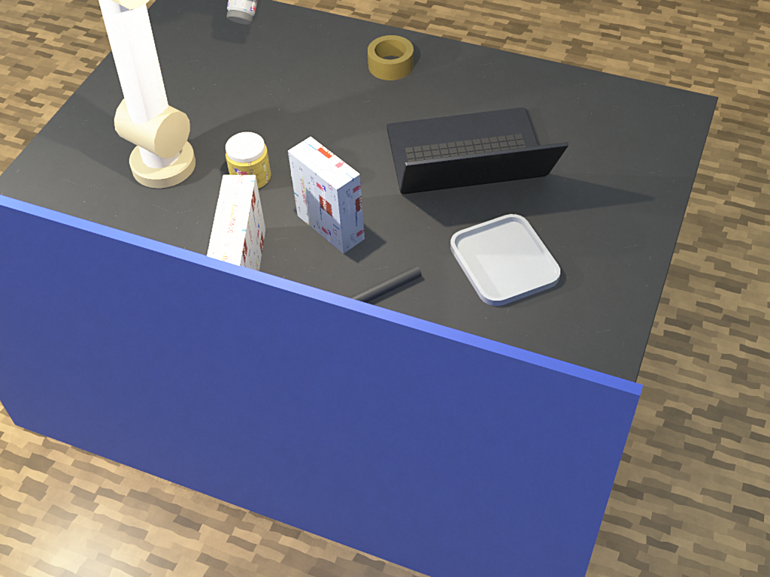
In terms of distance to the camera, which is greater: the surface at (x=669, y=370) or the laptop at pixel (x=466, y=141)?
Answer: The surface at (x=669, y=370)
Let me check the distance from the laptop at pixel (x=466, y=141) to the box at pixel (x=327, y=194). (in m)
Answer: 0.43 m
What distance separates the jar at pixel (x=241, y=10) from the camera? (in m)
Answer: 2.17 m
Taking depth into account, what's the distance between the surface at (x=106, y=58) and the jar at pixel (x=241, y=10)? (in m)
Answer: 0.49 m
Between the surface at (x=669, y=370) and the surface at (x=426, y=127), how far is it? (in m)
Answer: 0.93 m
